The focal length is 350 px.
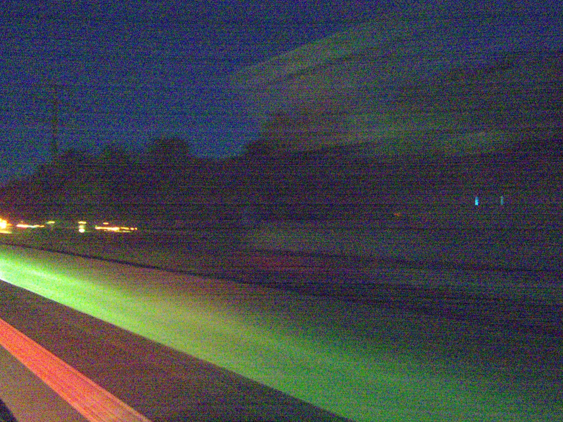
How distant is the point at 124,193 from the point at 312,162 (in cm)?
3038

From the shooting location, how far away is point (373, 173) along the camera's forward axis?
97.0ft

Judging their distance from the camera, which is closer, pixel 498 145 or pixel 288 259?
pixel 288 259

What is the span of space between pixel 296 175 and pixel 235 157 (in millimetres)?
17979

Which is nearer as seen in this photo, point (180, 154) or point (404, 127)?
point (404, 127)

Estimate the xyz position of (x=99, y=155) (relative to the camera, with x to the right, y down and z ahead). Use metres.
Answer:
(-34.61, -10.18, 64.34)

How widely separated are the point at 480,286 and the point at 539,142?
82.6 ft

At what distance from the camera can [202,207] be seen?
39.2 meters

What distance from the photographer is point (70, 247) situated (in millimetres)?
7546

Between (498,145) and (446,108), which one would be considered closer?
(446,108)

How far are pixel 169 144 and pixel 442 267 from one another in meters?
50.6

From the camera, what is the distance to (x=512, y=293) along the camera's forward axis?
2682 millimetres

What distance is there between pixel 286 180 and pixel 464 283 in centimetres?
3058

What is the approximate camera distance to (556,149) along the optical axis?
2319 centimetres

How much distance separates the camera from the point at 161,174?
4941 centimetres

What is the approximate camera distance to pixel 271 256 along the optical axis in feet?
55.1

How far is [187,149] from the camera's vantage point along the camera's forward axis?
51.3m

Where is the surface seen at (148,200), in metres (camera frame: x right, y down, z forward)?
(-19.20, -1.47, 49.31)

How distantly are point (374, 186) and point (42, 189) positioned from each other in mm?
74951

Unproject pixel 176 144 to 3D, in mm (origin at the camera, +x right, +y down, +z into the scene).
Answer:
(-15419, -9451, 50295)

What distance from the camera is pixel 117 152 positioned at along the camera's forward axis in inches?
2312

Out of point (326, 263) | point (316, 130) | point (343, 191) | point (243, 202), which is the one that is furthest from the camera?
point (243, 202)

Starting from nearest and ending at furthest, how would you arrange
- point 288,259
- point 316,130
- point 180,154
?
point 316,130
point 288,259
point 180,154
